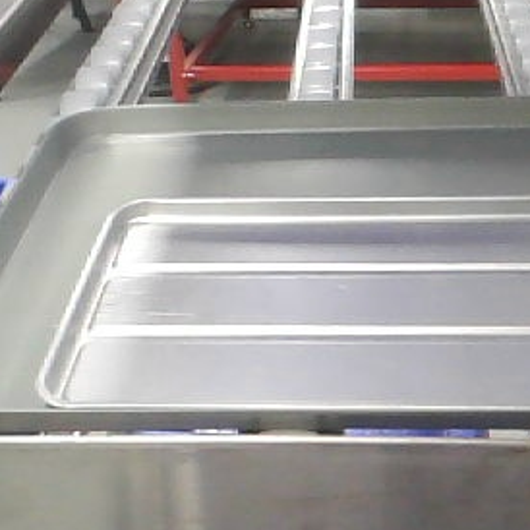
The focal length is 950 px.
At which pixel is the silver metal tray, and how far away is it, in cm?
(209, 264), 43.9 cm
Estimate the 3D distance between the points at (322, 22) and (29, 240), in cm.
33.5
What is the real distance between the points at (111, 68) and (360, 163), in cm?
23.1
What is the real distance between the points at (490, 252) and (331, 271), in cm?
7.4
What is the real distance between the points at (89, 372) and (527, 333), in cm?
17.7
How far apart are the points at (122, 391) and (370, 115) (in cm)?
24.6
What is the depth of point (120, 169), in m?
0.52
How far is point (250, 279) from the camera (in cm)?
43.0
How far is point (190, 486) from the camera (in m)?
0.33
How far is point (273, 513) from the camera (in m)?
0.34
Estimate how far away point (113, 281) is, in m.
0.43
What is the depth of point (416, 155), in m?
0.53
